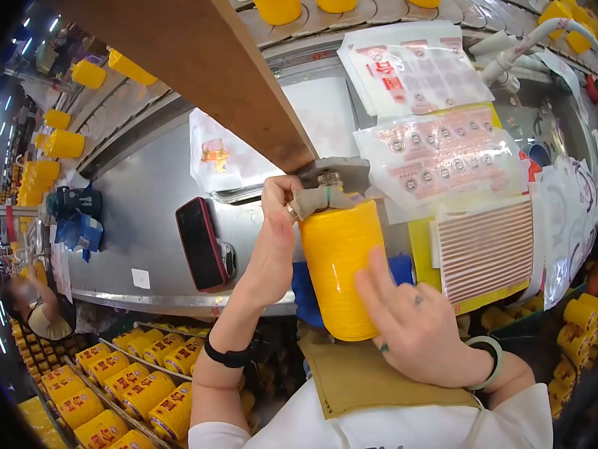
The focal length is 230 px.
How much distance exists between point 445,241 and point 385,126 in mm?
199

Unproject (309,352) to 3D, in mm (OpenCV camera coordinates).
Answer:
(12, 186, 298)

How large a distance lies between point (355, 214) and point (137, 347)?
2.745ft

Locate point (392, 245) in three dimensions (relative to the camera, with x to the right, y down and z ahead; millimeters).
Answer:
(144, 33, 334)

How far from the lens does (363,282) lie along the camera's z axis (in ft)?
0.688

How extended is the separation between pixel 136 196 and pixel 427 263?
2.178ft

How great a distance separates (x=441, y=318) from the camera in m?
0.178

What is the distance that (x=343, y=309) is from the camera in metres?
0.230

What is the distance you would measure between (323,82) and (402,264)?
340mm

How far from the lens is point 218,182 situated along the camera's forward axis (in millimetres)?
390

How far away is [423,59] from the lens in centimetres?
30.1

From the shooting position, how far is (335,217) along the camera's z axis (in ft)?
0.707

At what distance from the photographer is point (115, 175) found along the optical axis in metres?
0.509

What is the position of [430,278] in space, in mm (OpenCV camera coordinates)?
(203, 86, 309)

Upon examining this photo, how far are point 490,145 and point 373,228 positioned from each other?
11.72 inches

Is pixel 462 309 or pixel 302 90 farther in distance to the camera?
pixel 302 90

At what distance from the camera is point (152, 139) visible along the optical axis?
47.7cm

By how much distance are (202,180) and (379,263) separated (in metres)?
0.338

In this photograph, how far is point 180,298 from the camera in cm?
44.3
